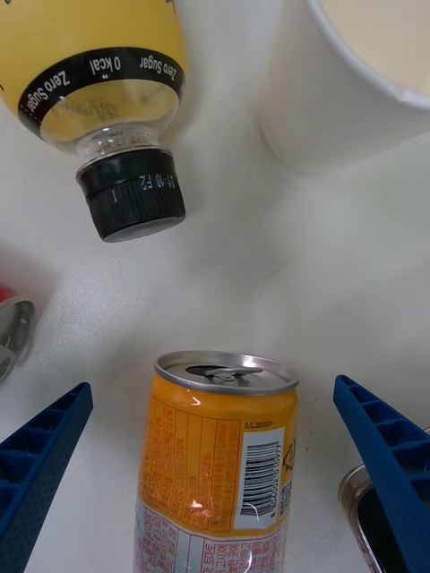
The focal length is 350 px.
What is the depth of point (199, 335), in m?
0.153
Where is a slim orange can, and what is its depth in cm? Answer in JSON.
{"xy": [220, 465], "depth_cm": 10.2}
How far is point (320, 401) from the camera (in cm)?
15.9
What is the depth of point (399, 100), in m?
0.075
